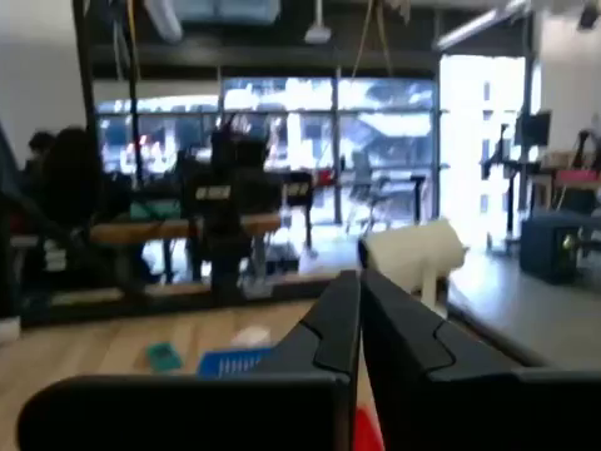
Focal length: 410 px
1. Figure out the depth difference between point (396, 89) and the closer point (526, 132)
Measure in m. Round it. Number only.
1.0
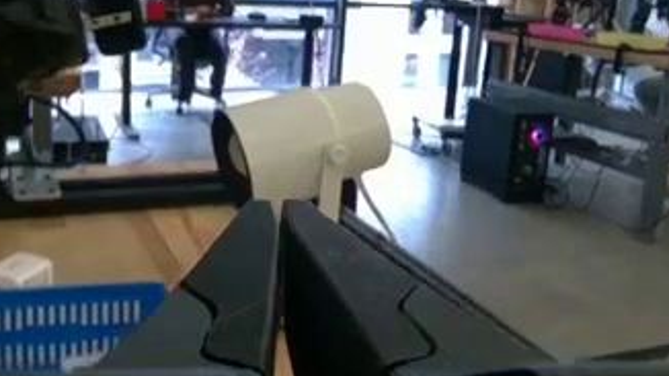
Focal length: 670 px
2. Figure out the depth difference between point (604, 138) and the closer point (29, 31)
Measure in m. Round it. Number only.
3.2
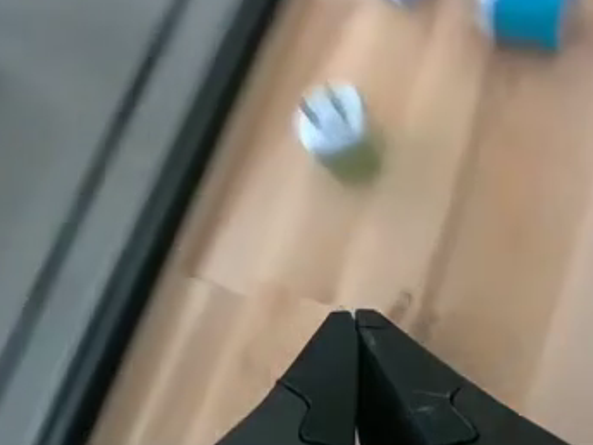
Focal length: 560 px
3. Figure out the depth difference between point (12, 238) and the closer point (454, 164)
Measure in m. Round it. Number only.
1.4
